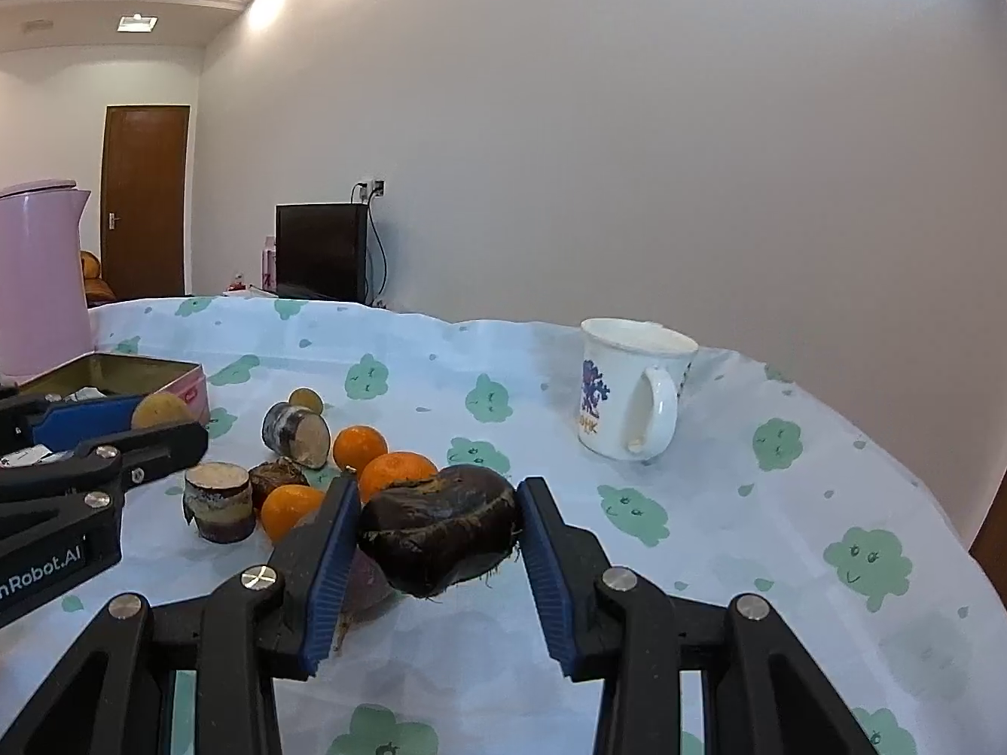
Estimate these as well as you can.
Input: What's the actual width across the dark brown wrinkled fruit at (439, 525)? A rough figure will do.
Output: 4 centimeters.
Input: what is distance of the dark brown wrinkled fruit at (439, 525) to the camera
A rough figure will do.
Output: 10 centimeters.
Input: Find the distance between the white printed mug at (629, 394) and the dark brown wrinkled fruit at (439, 525). A rough figure will do.
Output: 26 centimeters.
